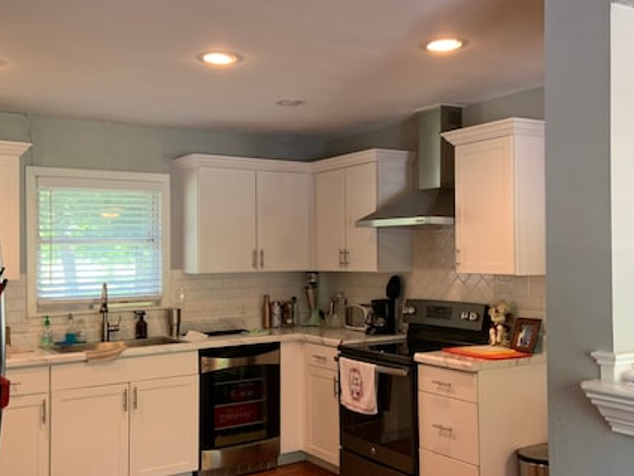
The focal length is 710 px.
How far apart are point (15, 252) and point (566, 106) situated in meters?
3.43

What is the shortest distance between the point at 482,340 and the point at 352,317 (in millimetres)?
1398

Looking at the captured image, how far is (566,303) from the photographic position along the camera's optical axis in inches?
79.2

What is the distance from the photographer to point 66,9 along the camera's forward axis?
2.69m

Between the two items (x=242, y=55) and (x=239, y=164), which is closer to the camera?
(x=242, y=55)

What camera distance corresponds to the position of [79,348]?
4.58 meters

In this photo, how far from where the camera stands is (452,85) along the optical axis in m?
3.89

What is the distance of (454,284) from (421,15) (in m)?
2.19

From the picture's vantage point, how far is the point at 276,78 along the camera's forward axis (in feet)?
12.2

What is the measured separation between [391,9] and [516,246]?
61.9 inches

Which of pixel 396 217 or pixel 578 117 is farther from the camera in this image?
pixel 396 217

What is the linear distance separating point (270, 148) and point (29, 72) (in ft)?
7.49

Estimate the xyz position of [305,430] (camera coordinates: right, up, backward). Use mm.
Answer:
(-83, -1356, -4984)

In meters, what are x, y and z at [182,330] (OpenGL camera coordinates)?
(-0.96, -0.66, -5.11)

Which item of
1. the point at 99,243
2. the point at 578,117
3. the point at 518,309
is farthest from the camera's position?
the point at 99,243

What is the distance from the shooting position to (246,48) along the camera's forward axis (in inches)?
125

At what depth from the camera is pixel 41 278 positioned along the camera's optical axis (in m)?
4.69

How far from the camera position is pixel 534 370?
3718mm

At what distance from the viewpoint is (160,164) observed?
16.9 feet

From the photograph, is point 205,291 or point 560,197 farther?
point 205,291

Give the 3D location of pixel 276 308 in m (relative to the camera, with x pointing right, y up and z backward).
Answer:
(-0.31, -0.54, -5.48)

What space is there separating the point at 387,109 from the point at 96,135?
6.49 feet

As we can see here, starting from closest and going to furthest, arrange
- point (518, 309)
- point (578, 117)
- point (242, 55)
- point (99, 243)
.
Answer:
point (578, 117)
point (242, 55)
point (518, 309)
point (99, 243)
